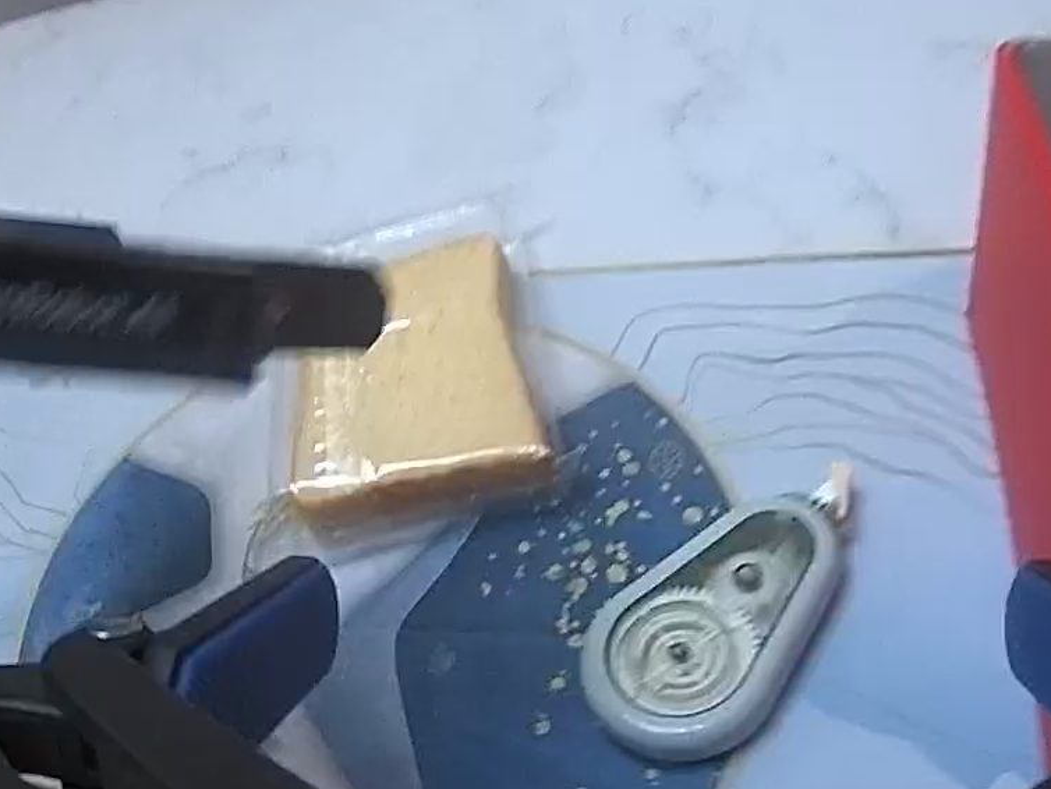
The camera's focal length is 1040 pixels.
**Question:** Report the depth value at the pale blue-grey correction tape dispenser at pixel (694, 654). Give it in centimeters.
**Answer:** 25.5 cm.

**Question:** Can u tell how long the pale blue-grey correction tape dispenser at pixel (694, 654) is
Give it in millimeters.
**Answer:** 78 mm.

